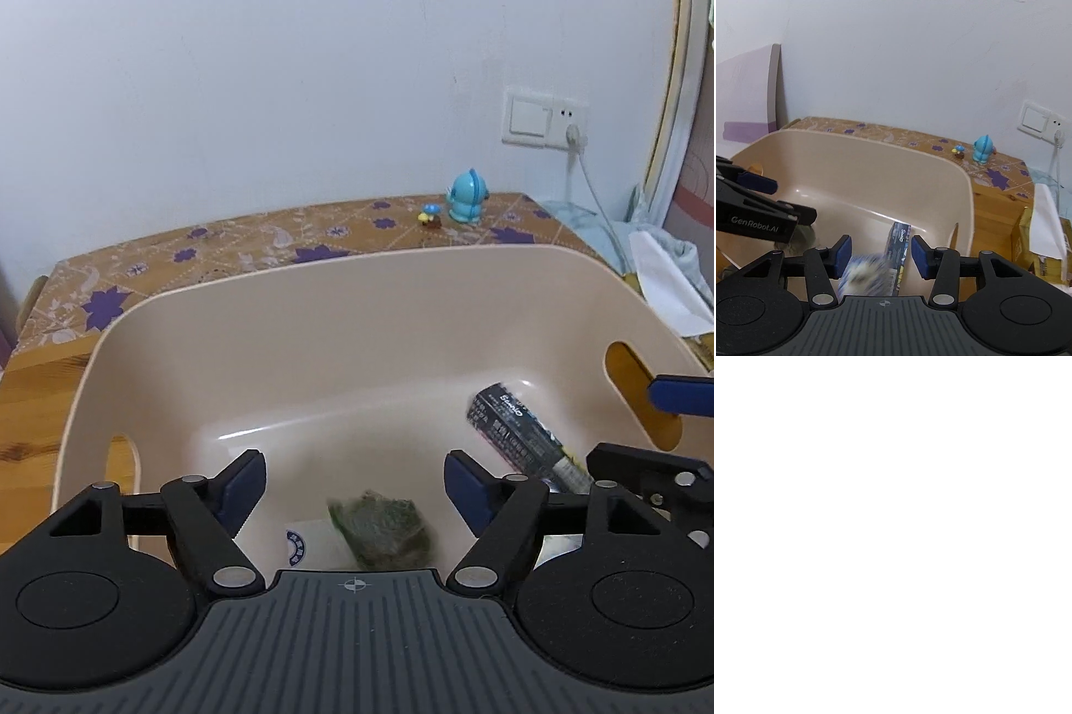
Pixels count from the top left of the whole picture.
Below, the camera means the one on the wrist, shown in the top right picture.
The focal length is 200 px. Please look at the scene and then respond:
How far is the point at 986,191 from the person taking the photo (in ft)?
1.278

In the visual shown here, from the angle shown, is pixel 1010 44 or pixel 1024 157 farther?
pixel 1024 157

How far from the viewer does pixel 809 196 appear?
13.22 inches

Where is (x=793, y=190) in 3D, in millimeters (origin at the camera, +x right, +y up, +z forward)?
(-182, -19, 339)

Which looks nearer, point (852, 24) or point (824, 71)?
point (852, 24)

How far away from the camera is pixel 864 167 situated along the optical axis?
0.930ft

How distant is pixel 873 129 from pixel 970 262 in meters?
0.542

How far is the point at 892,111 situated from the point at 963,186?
1.424ft

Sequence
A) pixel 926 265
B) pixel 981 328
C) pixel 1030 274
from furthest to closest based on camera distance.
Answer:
1. pixel 926 265
2. pixel 1030 274
3. pixel 981 328

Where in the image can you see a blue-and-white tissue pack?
(865,277)

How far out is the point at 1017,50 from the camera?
37.9 cm

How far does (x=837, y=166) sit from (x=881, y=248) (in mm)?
136

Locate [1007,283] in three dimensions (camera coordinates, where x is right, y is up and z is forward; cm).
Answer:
(4.2, -3.7, 5.9)

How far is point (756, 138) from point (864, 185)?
0.621m

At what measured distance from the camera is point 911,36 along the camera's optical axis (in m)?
0.447

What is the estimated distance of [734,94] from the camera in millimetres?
605

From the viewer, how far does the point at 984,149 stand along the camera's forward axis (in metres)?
0.457

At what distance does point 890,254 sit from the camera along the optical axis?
9.28 inches
